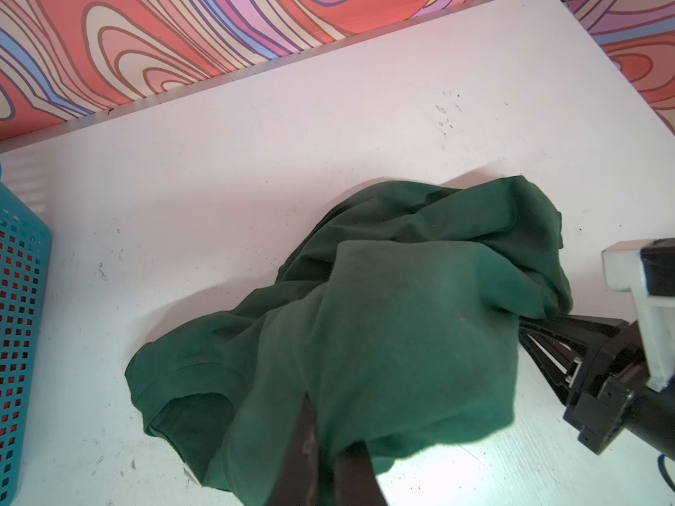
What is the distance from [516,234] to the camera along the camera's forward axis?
331mm

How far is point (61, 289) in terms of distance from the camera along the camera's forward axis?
0.312 m

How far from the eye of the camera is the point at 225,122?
1.283 feet

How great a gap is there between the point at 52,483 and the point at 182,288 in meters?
0.210

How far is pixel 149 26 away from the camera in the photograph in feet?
1.122

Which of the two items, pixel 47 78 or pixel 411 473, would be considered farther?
pixel 47 78

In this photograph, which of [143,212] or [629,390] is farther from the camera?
[143,212]

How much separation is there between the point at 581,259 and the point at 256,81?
49.7 cm

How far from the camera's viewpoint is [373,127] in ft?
1.341

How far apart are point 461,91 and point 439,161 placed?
12.4 centimetres

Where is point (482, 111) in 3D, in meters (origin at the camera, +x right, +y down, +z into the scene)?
(0.212, -0.196, 0.432)

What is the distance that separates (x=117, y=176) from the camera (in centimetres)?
35.5

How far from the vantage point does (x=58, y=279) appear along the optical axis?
1.030 feet

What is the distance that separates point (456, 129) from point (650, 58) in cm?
36.8

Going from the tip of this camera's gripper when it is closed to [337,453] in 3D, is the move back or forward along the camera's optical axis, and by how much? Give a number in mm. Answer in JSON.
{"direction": "back", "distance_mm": 26}

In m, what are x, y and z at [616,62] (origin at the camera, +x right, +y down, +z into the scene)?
(0.492, -0.318, 0.535)

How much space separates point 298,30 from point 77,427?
55.8cm

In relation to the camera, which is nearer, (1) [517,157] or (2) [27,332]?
(2) [27,332]

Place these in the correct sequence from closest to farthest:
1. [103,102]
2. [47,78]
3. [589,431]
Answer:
[589,431], [47,78], [103,102]

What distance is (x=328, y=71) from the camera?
0.431 metres

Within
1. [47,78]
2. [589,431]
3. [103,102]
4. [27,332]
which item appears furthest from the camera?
[103,102]

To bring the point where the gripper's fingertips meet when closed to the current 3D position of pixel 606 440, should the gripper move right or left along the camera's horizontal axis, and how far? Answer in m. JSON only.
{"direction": "right", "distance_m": 0.205}

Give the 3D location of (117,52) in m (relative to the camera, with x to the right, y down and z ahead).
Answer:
(-0.292, -0.247, 0.349)

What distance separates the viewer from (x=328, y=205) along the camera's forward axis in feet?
1.215

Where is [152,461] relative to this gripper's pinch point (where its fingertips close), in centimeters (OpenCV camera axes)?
(-18.2, 14.9, 18.4)

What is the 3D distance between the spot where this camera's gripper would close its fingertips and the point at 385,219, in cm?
26.2

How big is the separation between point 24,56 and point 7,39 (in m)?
0.019
